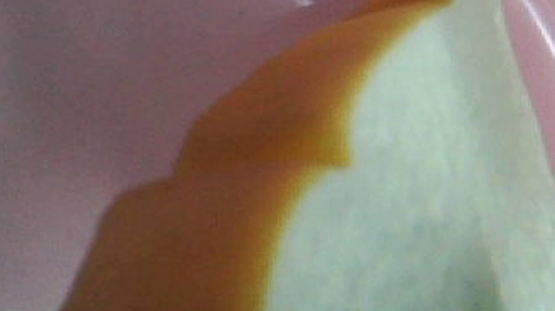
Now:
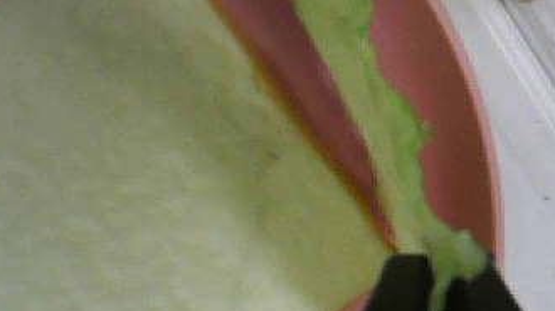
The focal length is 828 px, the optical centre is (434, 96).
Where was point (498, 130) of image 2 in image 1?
out of view
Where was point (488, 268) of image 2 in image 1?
on the gripper
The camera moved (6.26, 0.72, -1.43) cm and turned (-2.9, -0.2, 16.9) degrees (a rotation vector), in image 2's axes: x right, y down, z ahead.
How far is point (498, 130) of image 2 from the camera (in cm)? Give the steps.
In image 1: out of view, so can't triangulate
Depth by eye: about 25.0 cm
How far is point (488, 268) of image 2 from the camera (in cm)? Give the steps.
In image 1: it moves with the camera, so can't triangulate
Depth by eye: about 11.1 cm
